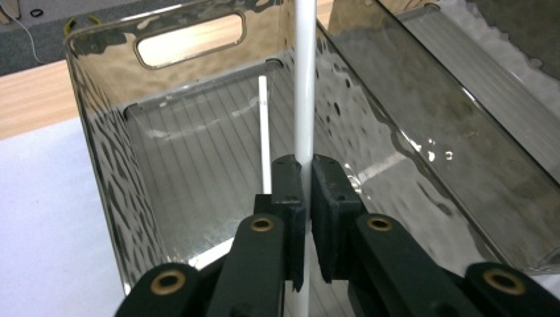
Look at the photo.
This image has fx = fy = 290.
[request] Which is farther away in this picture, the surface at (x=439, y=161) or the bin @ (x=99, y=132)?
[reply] the surface at (x=439, y=161)
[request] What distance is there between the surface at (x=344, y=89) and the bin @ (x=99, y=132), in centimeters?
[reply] 15.3 cm
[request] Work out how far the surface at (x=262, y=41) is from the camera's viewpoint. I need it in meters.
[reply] 0.249 m
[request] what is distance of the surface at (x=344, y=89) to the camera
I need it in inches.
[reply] 7.6 in
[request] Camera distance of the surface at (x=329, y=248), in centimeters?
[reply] 7.8 cm
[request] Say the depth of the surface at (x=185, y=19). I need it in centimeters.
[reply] 19.8 cm
